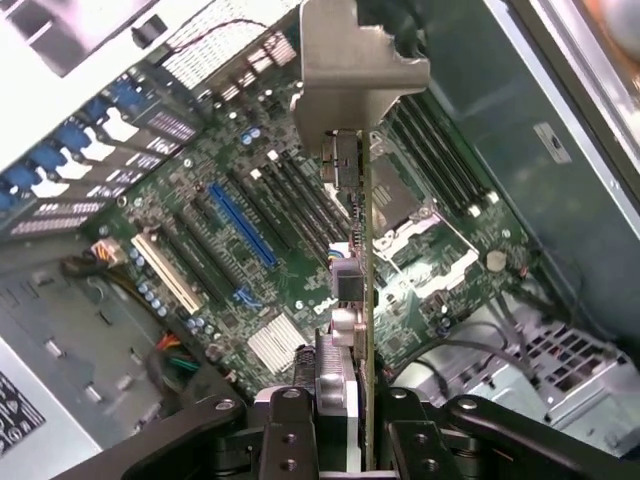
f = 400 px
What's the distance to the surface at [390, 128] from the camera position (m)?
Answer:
Looks like 0.354 metres.
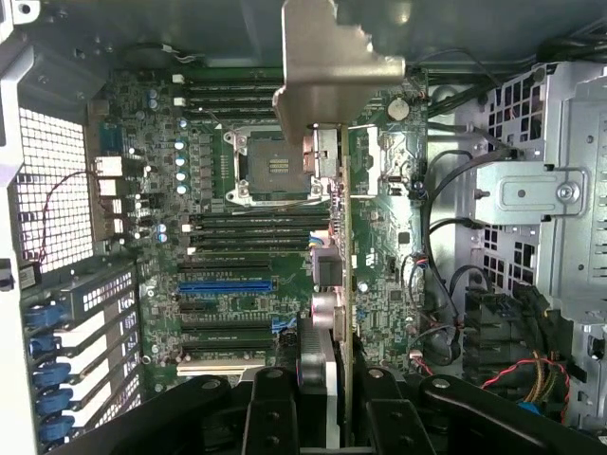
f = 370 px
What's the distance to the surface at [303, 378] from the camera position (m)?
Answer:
Looks like 0.108 metres.
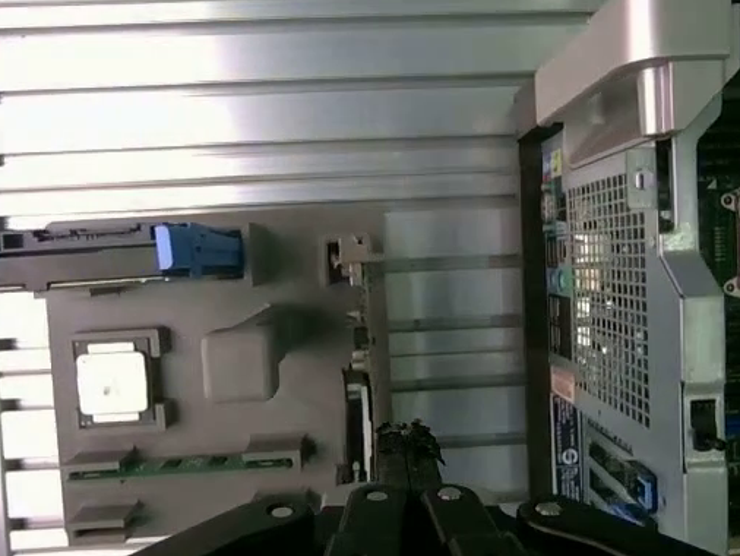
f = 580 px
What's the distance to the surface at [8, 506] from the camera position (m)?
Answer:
Looks like 0.382 metres.
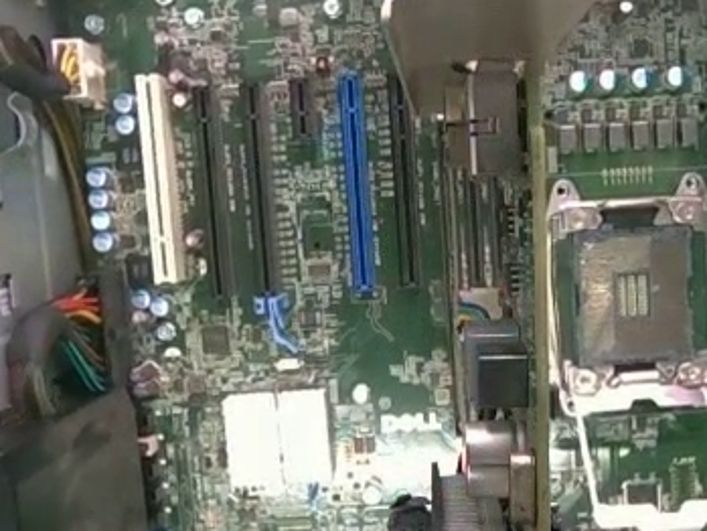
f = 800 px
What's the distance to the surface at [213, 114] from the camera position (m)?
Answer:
Looks like 0.345 metres.
